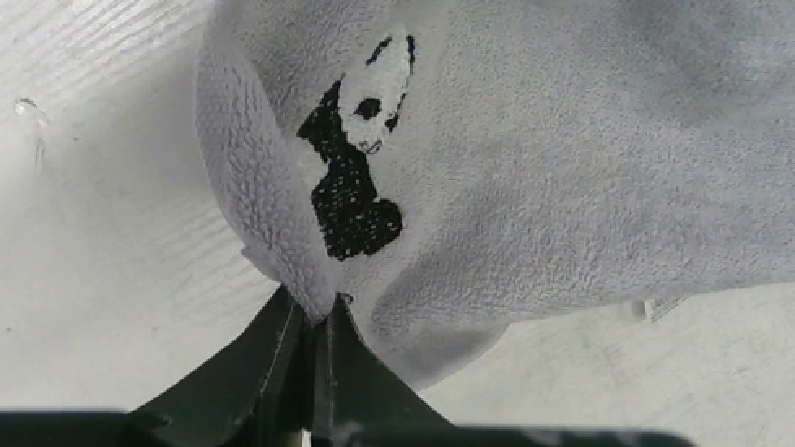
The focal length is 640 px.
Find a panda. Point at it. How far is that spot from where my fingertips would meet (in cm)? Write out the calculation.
Where the fingertips would meet: pixel (311, 303), depth ≈ 14.9 cm
Panda: pixel (353, 121), depth ≈ 17.4 cm
Forward = object depth − fingertip depth = 17.4 − 14.9 = 2.5 cm
Right of the fingertips ≈ 1.1 cm
Down from the fingertips ≈ -4.7 cm
Total distance = √(forward² + right² + down²) = √(2.5² + 1.1² + (-4.7)²) = 5.4 cm
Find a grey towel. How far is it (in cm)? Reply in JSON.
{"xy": [525, 75], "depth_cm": 18.5}
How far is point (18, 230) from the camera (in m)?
0.19
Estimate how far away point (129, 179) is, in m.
0.18
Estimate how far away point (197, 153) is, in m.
0.18
